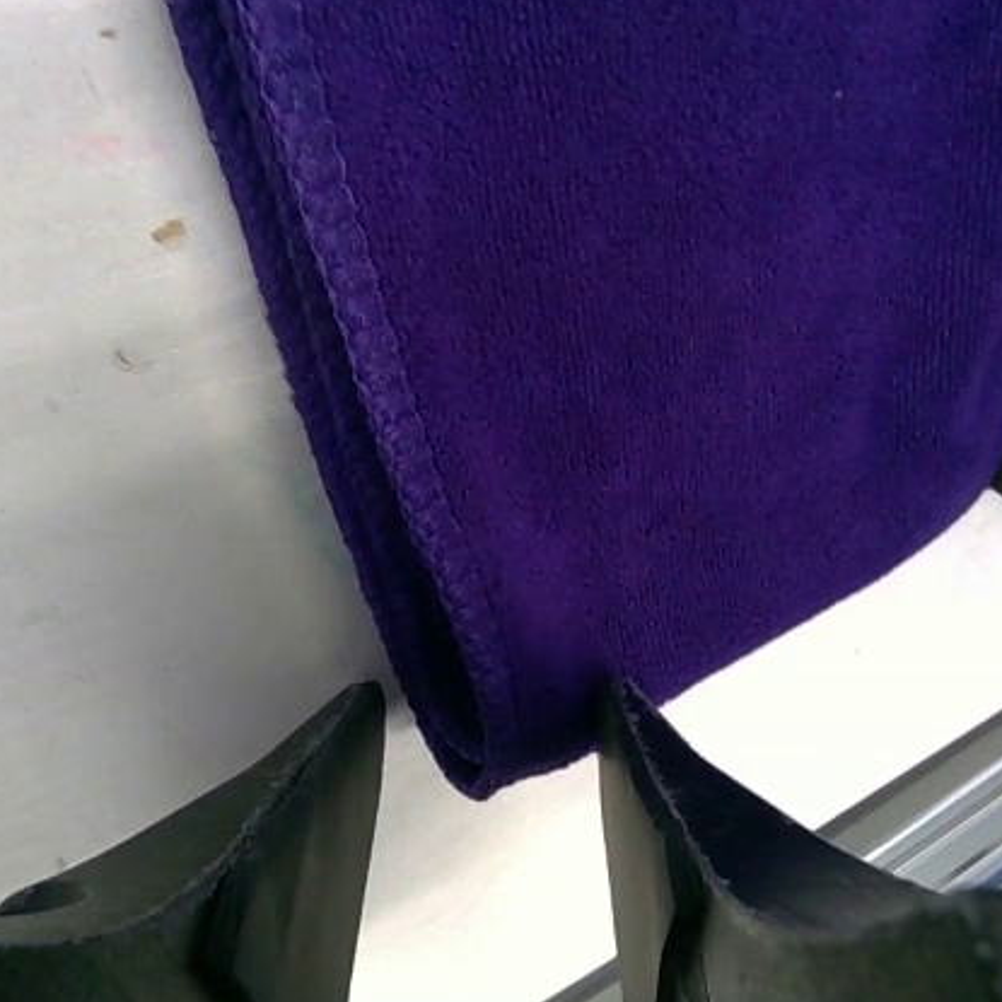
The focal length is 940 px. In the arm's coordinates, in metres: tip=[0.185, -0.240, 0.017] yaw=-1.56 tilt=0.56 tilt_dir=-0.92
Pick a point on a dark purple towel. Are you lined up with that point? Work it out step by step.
Dark purple towel: at (684, 269)
Spot straight below the gripper: (490, 691)
Gap right in the picture ≈ 0.030 m
Gap up in the picture ≈ 0.063 m
Picture right, in the arm's axes = (cos(yaw), sin(yaw)) = (cos(-1.56), sin(-1.56)) = (0.011, -1.000)
Picture up, in the arm's axes = (-sin(yaw), cos(yaw)) = (1.000, 0.011)
Move = gap right * picture right + gap up * picture up = 0.030 * (0.011, -1.000) + 0.063 * (1.000, 0.011) = (0.063, -0.029) m
Target = tip + move = (0.185, -0.240) + (0.063, -0.029) = (0.248, -0.269) m
Length of the move = sqrt(0.063^2 + (-0.029)^2) = 0.069 m
Lined up (within 0.02 m)? 0.069 >= 0.02, so no
